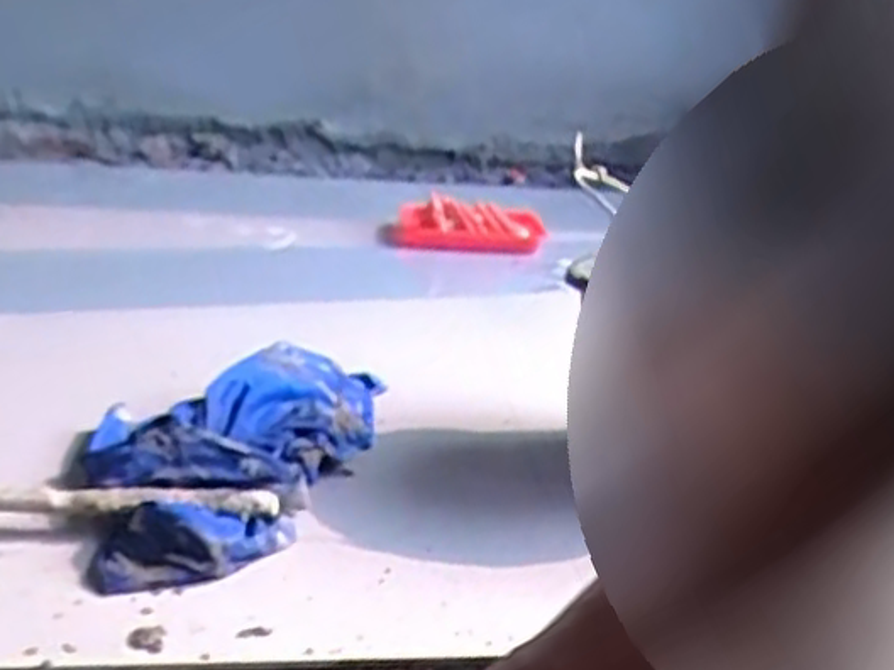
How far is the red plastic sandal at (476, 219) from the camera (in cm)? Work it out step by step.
Endpoints: (388, 225), (546, 235)
Actual size ≈ 27.3 cm
Size in pixels = √((546 − 388)² + (235 − 225)²) = 158 px
Focal length ≈ 1010 px
Depth = focal length × actual size ÷ size in pixels = 1010 × 27.3 ÷ 158 = 174.5 cm
